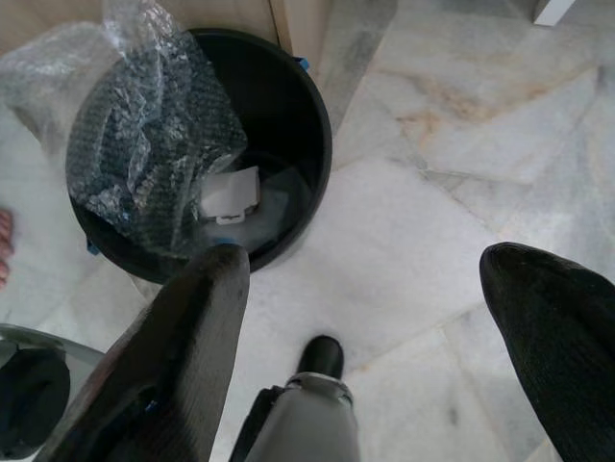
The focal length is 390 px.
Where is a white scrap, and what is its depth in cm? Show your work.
Pixel: (231, 193)
Edge pixels: (226, 172), (234, 223)
Size in the image = √((234 - 226)² + (223 - 172)²) = 52 px
Physical size ≈ 8.3 cm
Depth = focal length × physical size / size in the image = 390 × 8.3 / 52 = 62.3 cm
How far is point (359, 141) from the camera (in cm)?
66.9
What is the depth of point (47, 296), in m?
0.687
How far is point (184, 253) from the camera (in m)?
0.521
